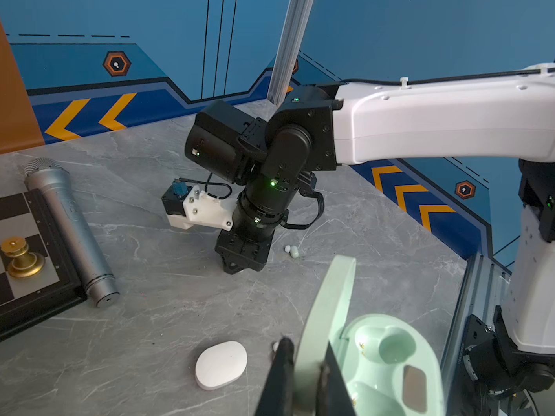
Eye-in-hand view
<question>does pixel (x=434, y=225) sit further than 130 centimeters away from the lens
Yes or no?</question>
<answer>no</answer>
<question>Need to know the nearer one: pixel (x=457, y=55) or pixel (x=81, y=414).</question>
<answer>pixel (x=81, y=414)</answer>
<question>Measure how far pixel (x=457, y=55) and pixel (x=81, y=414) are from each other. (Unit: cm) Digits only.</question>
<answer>79.9</answer>
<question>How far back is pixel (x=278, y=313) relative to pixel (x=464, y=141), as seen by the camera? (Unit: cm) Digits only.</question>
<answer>20.5</answer>
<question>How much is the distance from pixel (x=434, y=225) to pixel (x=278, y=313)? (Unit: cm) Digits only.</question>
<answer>52.5</answer>
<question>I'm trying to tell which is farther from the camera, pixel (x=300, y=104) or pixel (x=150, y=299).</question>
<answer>pixel (x=150, y=299)</answer>
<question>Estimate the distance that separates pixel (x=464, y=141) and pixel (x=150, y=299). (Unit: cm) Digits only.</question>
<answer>39.9</answer>
